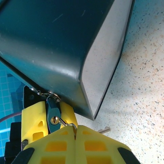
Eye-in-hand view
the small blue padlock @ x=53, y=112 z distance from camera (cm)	11.8
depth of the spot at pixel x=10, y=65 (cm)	10.4
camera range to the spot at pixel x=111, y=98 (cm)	29.1
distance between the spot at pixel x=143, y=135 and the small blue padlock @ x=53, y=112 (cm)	16.9
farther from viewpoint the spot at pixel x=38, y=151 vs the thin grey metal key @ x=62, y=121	thin grey metal key @ x=62, y=121
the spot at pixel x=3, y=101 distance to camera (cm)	69.2
